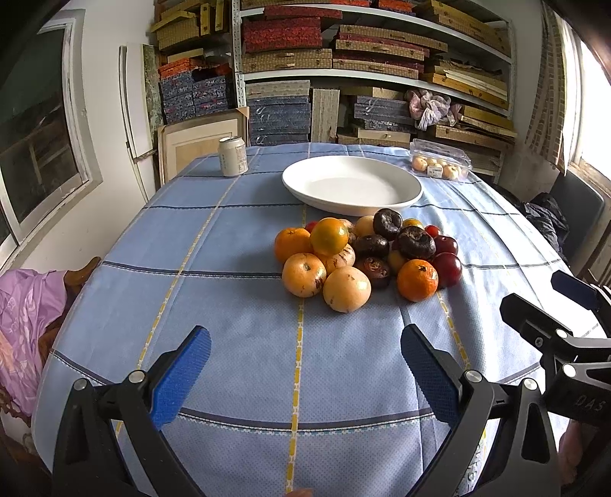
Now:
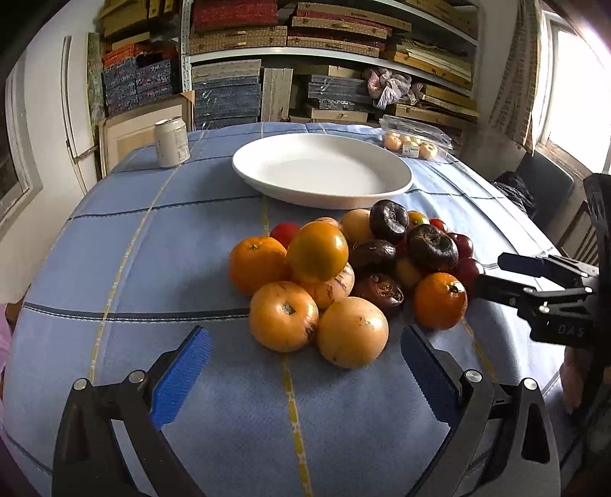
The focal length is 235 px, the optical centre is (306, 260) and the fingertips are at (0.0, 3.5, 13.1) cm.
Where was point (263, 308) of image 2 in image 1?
[291, 265]
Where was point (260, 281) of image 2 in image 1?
[292, 253]
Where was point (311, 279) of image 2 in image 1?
[323, 252]
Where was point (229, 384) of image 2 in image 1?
[262, 314]
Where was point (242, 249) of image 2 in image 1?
[283, 234]
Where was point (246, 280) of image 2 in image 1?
[283, 254]
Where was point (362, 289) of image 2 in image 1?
[359, 265]
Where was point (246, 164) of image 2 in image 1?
[292, 180]
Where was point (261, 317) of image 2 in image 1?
[289, 270]
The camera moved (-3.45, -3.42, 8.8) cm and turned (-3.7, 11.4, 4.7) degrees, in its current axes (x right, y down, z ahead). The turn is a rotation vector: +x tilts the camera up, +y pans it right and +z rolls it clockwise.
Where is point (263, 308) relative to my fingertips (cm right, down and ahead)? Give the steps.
Match in image 1: (291, 265)
Lens distortion: small
Without the rotation = (291, 265) rotated by (3.7, -11.4, -4.7) degrees = (243, 253)
Shift in y = 253 − 308 = -55 px
Pixels from centre = 253 − 260 = -7 px
Depth = (focal length × move down − pixels from centre × move ahead) / shift = (235 × (-3.42) − (-7) × 8.8) / (-55) = (-803.7 − (-61.6)) / (-55) = -742.1 / (-55) = 13.5 cm
Right of the camera = (x − centre x) × depth / focal length = (263 − 306) × 13.5 / 235 = -2.5 cm
Down from the camera = (y − centre y) × depth / focal length = (308 − 260) × 13.5 / 235 = 2.8 cm
Offset = (right, down, depth) − fingertips = (-2.5, 2.8, 13.5) − (0.0, 3.5, 13.1) = (-2.5, -0.7, 0.4) cm
Would the fingertips close on that exact spot? maybe
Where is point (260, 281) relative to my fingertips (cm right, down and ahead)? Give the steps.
Match in image 1: (292, 253)
Lens distortion: small
Without the rotation = (292, 253) rotated by (3.7, -11.4, -4.7) degrees = (243, 240)
Shift in y = 240 − 281 = -41 px
Pixels from centre = 240 − 260 = -20 px
Depth = (focal length × move down − pixels from centre × move ahead) / shift = (235 × (-3.42) − (-20) × 8.8) / (-41) = (-803.7 − (-176)) / (-41) = -627.7 / (-41) = 15.3 cm
Right of the camera = (x − centre x) × depth / focal length = (260 − 306) × 15.3 / 235 = -3.0 cm
Down from the camera = (y − centre y) × depth / focal length = (281 − 260) × 15.3 / 235 = 1.4 cm
Offset = (right, down, depth) − fingertips = (-3.0, 1.4, 15.3) − (0.0, 3.5, 13.1) = (-3.0, -2.1, 2.2) cm
Would the fingertips close on that exact spot? no
